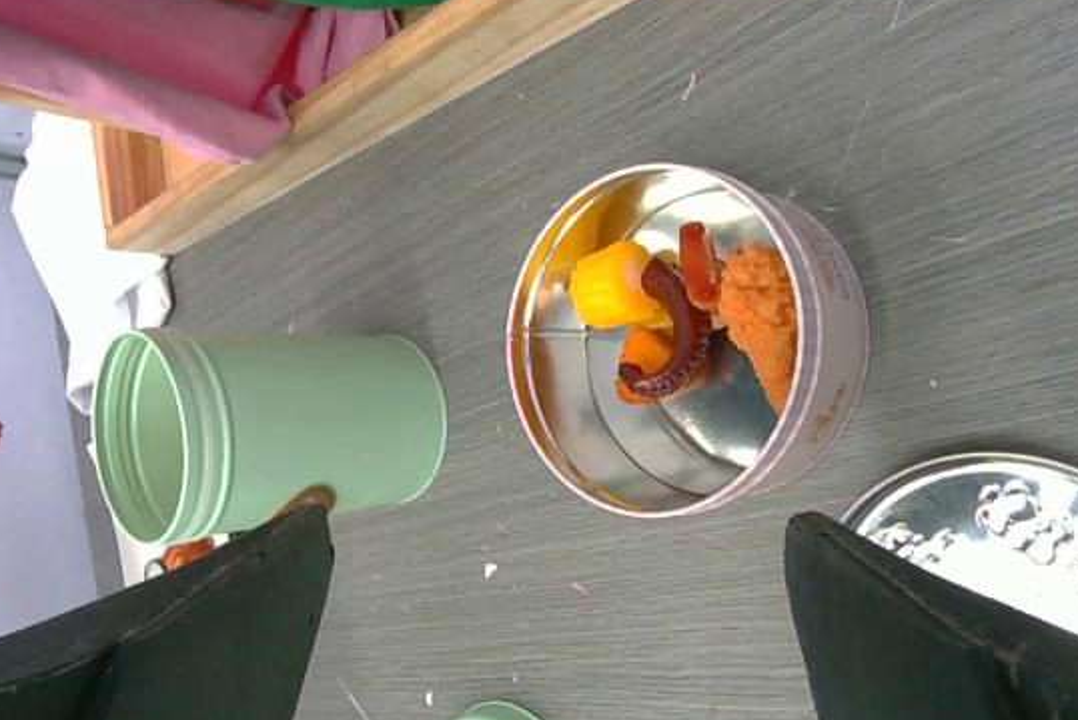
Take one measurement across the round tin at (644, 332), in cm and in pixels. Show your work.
Actual span: about 14.7 cm
Opposite edges: (520, 277), (844, 421)
Span in pixels = sqrt((844 - 520)^2 + (421 - 277)^2) = 355 px
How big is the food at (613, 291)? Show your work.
Actual span: about 3.4 cm
Opposite edges: (606, 248), (620, 325)
Span in pixels = sqrt((620 - 606)^2 + (325 - 248)^2) = 78 px
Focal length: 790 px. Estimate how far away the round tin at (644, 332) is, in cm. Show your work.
Distance = focal length * actual span / span in pixels = 790 * 14.7 / 355 = 32.7 cm
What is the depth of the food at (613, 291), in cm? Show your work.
Distance = focal length * actual span / span in pixels = 790 * 3.4 / 78 = 34.4 cm
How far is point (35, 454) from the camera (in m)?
0.849
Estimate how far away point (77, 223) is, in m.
0.746
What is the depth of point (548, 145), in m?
0.404
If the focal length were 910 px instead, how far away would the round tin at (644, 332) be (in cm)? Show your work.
Distance = focal length * actual span / span in pixels = 910 * 14.7 / 355 = 37.7 cm
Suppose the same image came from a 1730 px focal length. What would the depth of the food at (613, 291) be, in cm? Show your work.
Distance = focal length * actual span / span in pixels = 1730 * 3.4 / 78 = 75.4 cm
